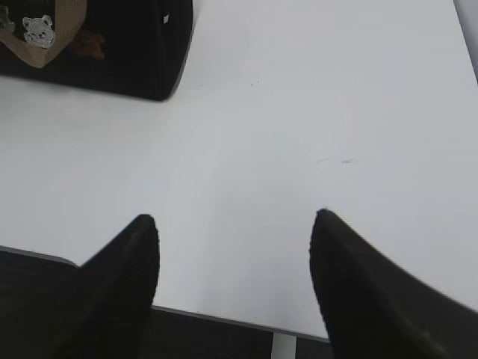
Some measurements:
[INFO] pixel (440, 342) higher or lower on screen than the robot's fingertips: lower
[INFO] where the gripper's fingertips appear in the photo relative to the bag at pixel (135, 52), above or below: below
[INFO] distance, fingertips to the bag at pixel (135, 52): 33 cm
